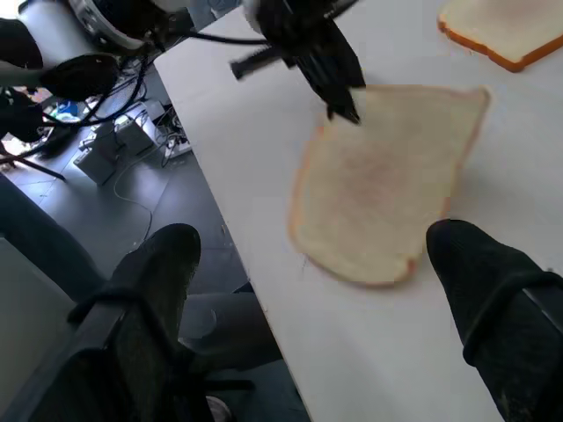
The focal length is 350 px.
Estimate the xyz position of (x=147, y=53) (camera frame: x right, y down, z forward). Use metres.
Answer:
(-0.130, -0.159, 0.346)

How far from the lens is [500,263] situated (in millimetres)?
72

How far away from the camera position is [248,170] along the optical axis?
0.351 metres

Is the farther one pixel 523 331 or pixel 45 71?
pixel 45 71

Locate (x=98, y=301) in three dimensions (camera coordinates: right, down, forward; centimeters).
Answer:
(-3.5, 1.7, 6.7)

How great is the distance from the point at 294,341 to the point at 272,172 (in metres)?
0.163

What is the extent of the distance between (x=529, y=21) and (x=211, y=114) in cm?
34.2

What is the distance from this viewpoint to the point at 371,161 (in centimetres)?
27.0

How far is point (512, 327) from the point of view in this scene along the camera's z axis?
65 mm

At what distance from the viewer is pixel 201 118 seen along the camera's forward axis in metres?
0.445

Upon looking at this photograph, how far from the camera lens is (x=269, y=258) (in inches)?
10.95

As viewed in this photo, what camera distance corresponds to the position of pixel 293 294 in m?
0.253

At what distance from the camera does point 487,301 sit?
0.230ft

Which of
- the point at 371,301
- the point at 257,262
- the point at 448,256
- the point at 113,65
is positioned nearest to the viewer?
the point at 448,256

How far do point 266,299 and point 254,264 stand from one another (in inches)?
1.31

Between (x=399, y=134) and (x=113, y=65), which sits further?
(x=113, y=65)

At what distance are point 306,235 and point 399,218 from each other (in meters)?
0.072

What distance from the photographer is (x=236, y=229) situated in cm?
31.0

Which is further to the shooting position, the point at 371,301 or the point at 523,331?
the point at 371,301

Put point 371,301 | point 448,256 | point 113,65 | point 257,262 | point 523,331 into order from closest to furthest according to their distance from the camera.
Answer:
point 523,331 → point 448,256 → point 371,301 → point 257,262 → point 113,65

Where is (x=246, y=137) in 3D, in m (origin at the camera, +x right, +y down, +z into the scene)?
(-0.034, -0.082, 0.385)

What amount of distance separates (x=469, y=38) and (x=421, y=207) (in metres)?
0.211

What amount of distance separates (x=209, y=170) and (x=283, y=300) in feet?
0.590
